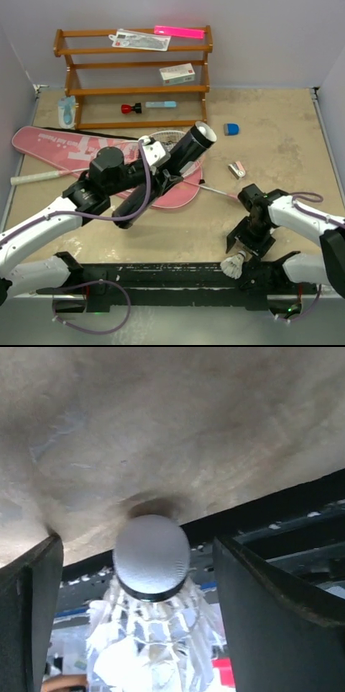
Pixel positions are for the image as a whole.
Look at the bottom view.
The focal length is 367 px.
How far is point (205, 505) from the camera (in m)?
0.12
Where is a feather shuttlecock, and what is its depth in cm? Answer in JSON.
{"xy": [151, 557], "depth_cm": 11.7}
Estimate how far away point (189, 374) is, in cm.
6.9
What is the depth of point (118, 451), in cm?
9.2
